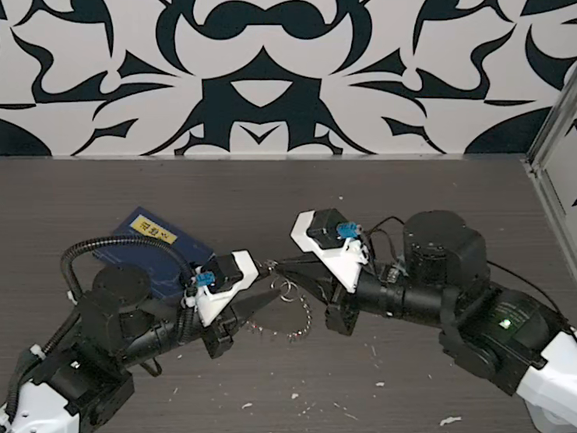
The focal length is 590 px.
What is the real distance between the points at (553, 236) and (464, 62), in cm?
37.6
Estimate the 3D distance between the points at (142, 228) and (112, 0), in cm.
40.2
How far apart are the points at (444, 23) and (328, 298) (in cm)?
65.3
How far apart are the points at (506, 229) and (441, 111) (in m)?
0.266
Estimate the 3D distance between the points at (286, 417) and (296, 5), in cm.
67.8
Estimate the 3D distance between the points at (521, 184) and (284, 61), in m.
0.561
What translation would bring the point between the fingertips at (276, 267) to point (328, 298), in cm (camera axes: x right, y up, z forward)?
5.4, -3.1, -4.1
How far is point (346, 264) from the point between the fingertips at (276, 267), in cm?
9.8
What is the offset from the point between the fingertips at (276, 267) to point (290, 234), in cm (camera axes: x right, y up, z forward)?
0.8, 4.1, -9.8
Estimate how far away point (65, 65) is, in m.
1.104
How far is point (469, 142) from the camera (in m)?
1.250
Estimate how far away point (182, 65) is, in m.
1.106
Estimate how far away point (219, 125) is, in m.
1.217
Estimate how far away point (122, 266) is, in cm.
58.4
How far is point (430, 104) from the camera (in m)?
1.181
